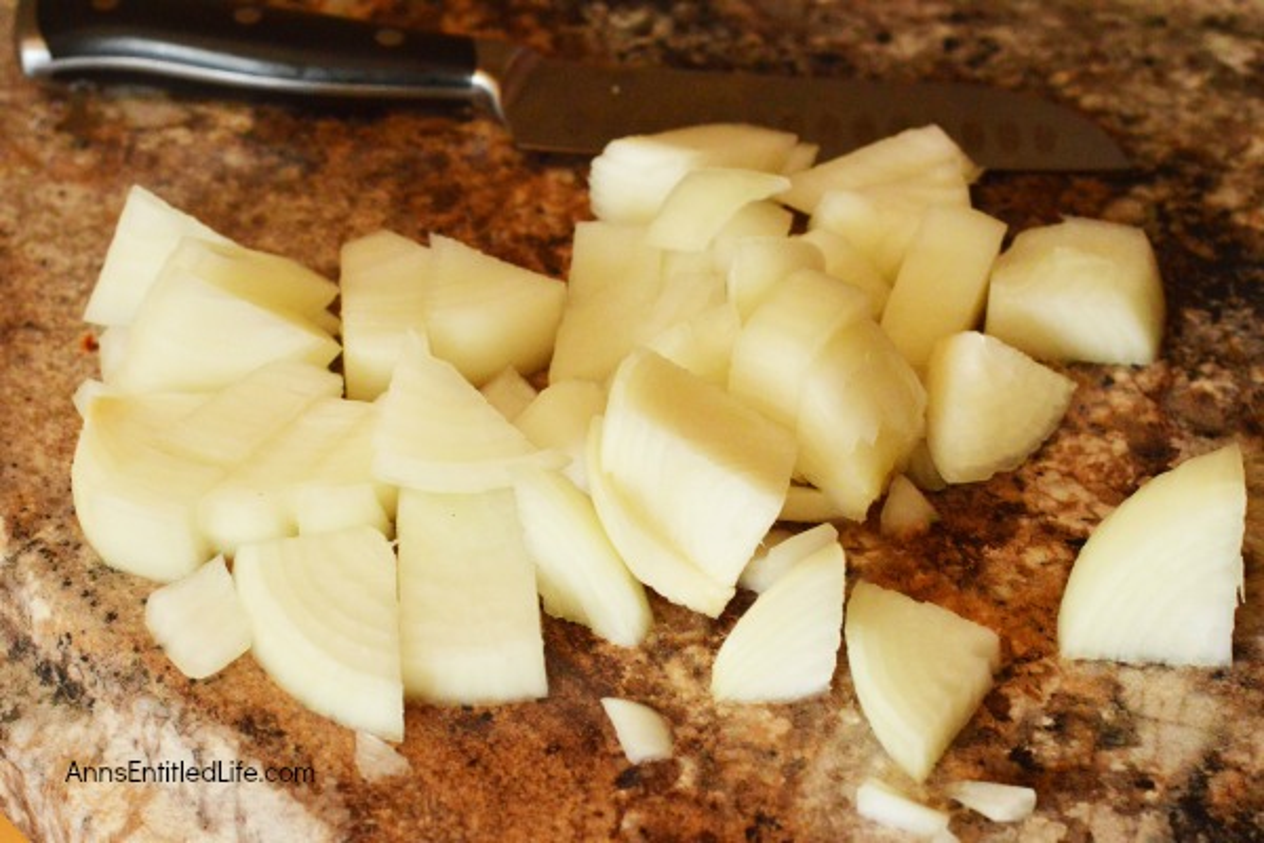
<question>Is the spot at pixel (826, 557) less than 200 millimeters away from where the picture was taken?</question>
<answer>no</answer>
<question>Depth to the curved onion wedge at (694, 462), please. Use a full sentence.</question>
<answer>The curved onion wedge at (694, 462) appears at a camera distance of 475 millimeters.</answer>
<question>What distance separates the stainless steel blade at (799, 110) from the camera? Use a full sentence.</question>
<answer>In camera coordinates, the stainless steel blade at (799, 110) has a depth of 584 millimeters.</answer>
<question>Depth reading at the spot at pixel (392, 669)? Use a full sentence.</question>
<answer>The camera sees the spot at pixel (392, 669) at a depth of 461 millimeters.</answer>
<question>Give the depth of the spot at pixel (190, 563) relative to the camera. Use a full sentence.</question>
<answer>The spot at pixel (190, 563) appears at a camera distance of 487 millimeters.</answer>
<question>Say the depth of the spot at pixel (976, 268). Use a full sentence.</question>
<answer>From where the picture was taken, the spot at pixel (976, 268) is about 529 millimeters away.</answer>
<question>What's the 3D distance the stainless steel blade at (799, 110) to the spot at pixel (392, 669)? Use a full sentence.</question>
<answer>The segment joining the stainless steel blade at (799, 110) and the spot at pixel (392, 669) has a length of 194 millimeters.</answer>
